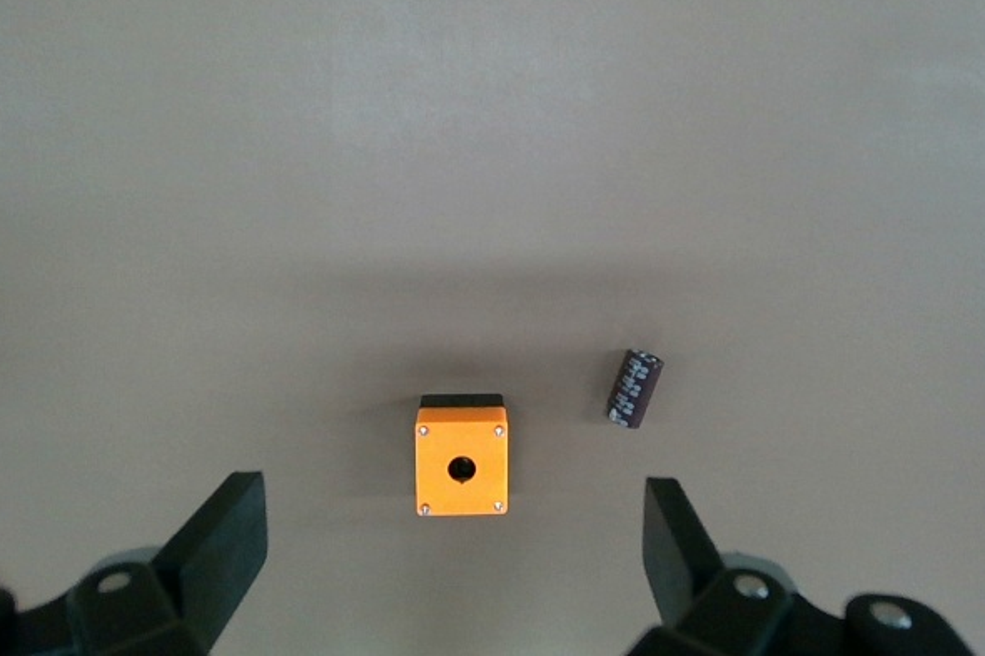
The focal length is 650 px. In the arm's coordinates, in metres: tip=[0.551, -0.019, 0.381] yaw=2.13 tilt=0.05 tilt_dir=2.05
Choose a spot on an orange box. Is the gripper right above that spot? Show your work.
Orange box: pixel (459, 431)
Going straight down, the gripper lands at: (465, 275)
Offset right in the image: about -0.006 m
Offset up in the image: about -0.114 m
Image right, in the arm's axes = (cos(yaw), sin(yaw)) = (cos(2.13), sin(2.13)) = (-0.531, 0.848)
Image up, in the arm's axes = (-sin(yaw), cos(yaw)) = (-0.848, -0.531)
Move = offset right * image right + offset up * image up = -0.006 * (-0.531, 0.848) + (-0.114) * (-0.848, -0.531) = (0.100, 0.055) m
New position = tip + move = (0.551, -0.019) + (0.100, 0.055) = (0.651, 0.036) m
Distance to move = sqrt(0.100^2 + 0.055^2) = 0.114 m
Lined up (within 0.02 m)? 0.114 >= 0.02, so no
